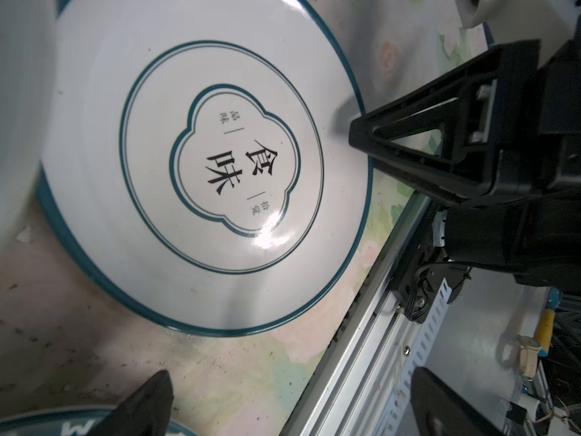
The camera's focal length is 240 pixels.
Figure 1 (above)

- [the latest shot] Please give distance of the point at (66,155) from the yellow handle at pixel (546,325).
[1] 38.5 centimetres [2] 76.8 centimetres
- 2
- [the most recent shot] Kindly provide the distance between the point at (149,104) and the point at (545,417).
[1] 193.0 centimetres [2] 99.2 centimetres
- 2
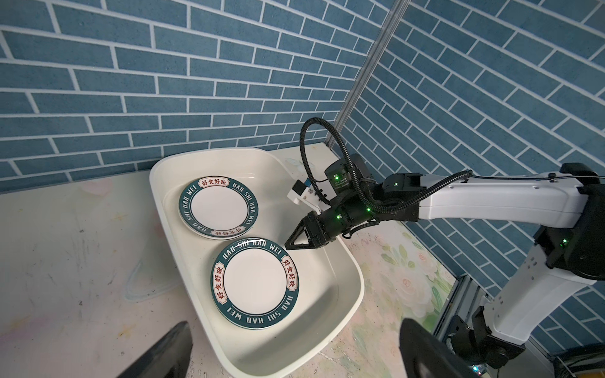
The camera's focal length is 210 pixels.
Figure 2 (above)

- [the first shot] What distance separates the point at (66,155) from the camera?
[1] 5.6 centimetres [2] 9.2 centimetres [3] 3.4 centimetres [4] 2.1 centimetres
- 2
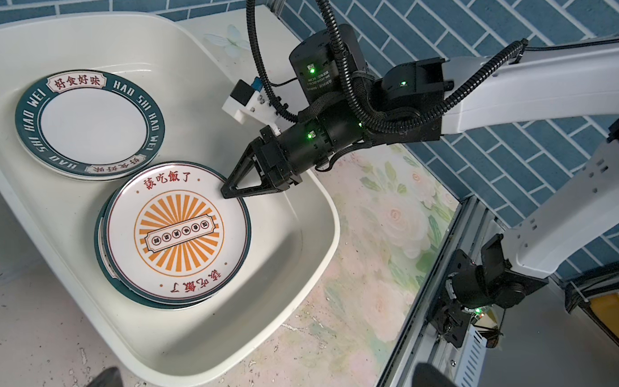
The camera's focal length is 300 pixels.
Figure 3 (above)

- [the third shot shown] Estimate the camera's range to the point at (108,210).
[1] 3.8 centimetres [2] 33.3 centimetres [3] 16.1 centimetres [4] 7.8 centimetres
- 2
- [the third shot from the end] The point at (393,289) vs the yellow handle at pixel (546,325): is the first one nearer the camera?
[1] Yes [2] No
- 1
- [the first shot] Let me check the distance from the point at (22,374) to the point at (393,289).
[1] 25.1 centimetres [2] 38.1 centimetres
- 1
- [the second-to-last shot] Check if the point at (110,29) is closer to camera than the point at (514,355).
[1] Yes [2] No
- 1
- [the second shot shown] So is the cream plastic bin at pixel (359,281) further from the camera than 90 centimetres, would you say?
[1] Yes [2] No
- 2
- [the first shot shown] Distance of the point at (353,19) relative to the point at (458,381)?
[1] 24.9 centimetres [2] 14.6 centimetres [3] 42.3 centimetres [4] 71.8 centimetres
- 3
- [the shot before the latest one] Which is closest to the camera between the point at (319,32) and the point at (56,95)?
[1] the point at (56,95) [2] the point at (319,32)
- 1
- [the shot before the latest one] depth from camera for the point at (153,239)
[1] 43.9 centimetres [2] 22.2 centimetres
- 1
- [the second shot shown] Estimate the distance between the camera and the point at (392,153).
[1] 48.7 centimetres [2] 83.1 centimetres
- 2
